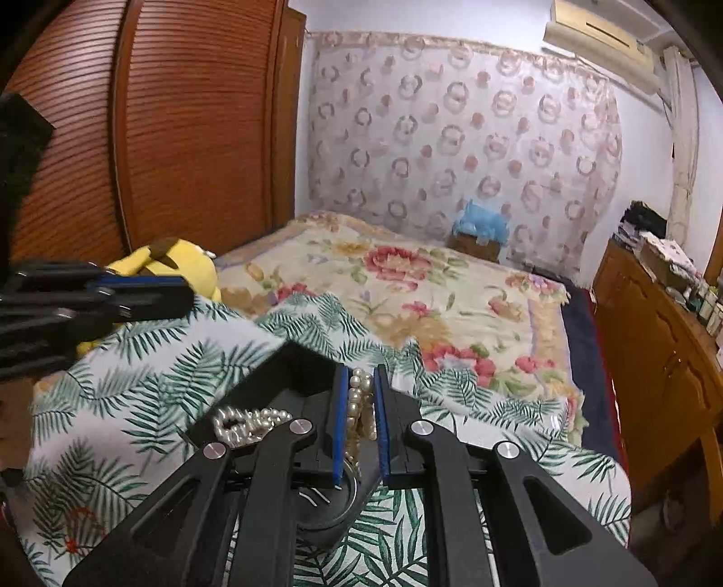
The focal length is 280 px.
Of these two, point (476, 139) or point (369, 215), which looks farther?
point (369, 215)

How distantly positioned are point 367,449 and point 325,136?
219.4 cm

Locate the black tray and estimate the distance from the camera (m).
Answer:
[294,366], 0.244 m

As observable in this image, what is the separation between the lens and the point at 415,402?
0.097 meters

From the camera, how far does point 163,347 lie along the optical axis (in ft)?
0.942

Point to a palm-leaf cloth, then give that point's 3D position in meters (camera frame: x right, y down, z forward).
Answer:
(149, 361), at (-0.257, 0.070, 0.264)

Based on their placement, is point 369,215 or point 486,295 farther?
point 369,215

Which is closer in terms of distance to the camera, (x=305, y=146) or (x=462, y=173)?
(x=462, y=173)

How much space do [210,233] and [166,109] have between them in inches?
21.07

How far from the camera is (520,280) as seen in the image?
107.7 cm

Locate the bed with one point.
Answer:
(407, 280)

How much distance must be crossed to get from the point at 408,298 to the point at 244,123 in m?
0.964

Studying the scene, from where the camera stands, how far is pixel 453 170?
1669 millimetres

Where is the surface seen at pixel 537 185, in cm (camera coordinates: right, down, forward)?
(118.2, -79.3, 145.8)

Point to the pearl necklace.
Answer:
(362,409)

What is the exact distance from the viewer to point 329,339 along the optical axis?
0.695 meters

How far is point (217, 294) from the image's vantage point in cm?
70.3

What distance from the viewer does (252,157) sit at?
102.5 centimetres

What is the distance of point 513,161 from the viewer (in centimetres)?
146.5

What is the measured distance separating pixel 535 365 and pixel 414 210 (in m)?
1.522

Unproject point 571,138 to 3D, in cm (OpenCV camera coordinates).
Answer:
(137.5, -108.1, 116.2)
